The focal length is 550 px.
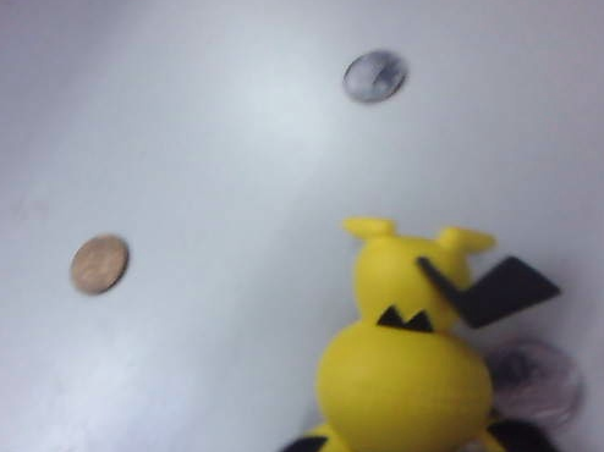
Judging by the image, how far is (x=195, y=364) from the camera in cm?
14.8

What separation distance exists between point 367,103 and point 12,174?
13.7cm

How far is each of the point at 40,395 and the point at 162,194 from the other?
7.0 cm

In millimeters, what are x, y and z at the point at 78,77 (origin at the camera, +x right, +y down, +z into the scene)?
(-88, -59, 222)

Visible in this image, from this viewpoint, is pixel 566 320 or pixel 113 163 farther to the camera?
pixel 113 163

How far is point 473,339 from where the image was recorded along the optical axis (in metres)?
0.127

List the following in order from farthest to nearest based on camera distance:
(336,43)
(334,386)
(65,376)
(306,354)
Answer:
(336,43)
(65,376)
(306,354)
(334,386)

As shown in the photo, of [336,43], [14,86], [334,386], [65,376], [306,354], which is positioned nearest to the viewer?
[334,386]

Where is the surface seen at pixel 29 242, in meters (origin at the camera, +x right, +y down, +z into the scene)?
(-0.094, 0.006, 0.191)

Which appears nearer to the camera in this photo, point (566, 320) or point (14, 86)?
point (566, 320)

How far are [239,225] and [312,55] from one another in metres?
0.063

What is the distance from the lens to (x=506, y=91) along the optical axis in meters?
0.153

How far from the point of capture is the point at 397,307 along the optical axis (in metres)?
0.112

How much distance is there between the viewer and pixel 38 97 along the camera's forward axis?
0.226 m

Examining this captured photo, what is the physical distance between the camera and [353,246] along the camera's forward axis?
0.148 metres

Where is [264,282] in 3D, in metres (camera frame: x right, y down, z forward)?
(-0.010, 0.016, 0.152)

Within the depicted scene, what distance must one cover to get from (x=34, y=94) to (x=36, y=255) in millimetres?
78

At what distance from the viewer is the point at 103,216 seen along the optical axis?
0.184 metres

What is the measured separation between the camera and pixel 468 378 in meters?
0.105

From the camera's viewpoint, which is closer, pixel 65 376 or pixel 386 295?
pixel 386 295

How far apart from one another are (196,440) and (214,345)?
0.024 meters

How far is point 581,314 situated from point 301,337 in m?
0.064

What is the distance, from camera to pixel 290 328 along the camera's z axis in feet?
0.470
